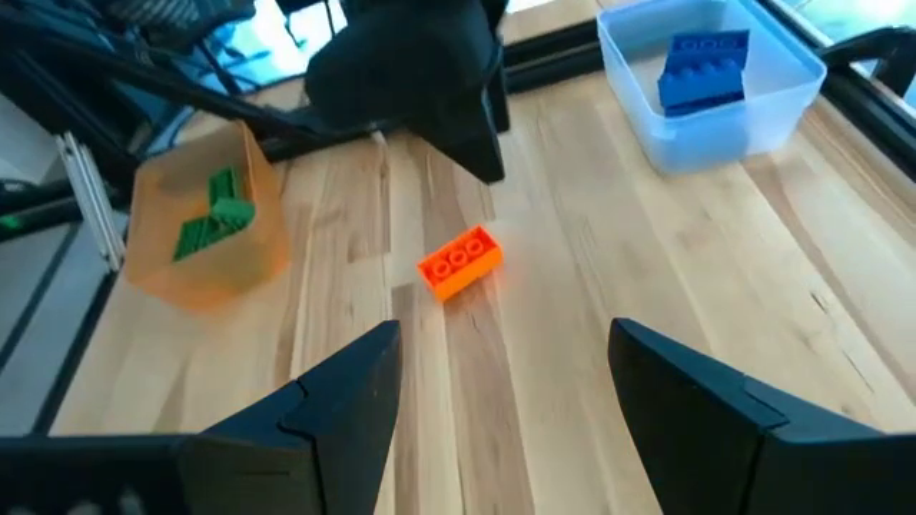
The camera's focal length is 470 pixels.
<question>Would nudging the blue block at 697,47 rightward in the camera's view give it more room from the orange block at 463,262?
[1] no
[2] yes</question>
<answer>2</answer>
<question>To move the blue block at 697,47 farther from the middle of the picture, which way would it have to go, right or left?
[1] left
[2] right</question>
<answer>2</answer>
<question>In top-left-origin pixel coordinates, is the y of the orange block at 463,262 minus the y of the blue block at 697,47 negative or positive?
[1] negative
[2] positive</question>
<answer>2</answer>
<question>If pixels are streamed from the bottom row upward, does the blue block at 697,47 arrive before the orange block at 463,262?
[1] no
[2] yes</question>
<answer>1</answer>
